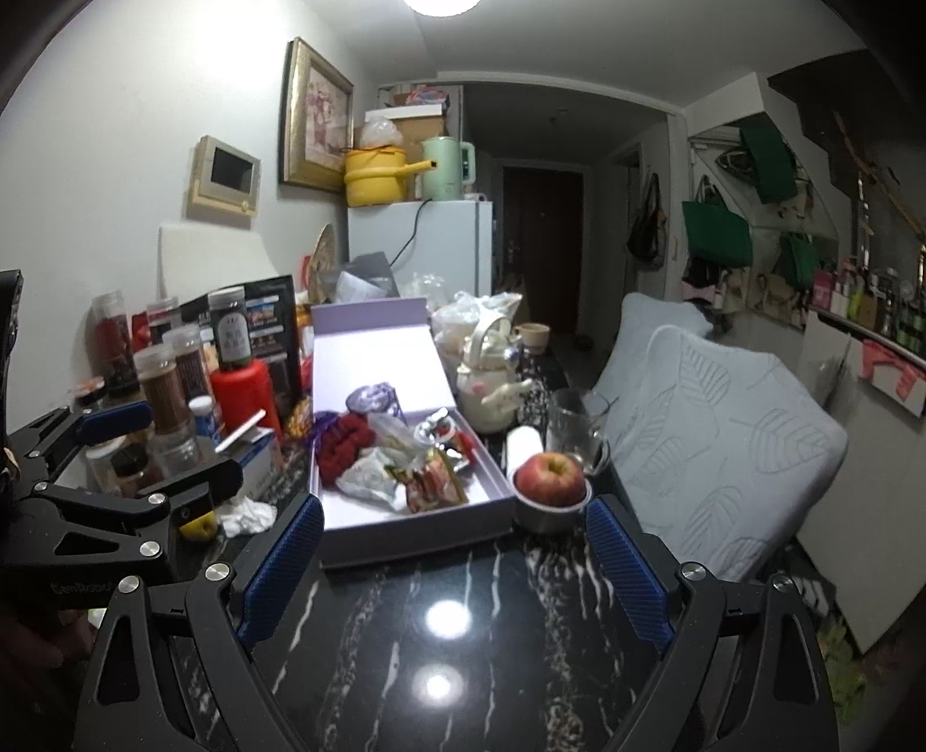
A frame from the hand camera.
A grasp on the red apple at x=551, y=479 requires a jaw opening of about 7.8 cm.
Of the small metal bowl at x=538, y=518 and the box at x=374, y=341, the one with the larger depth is the box.
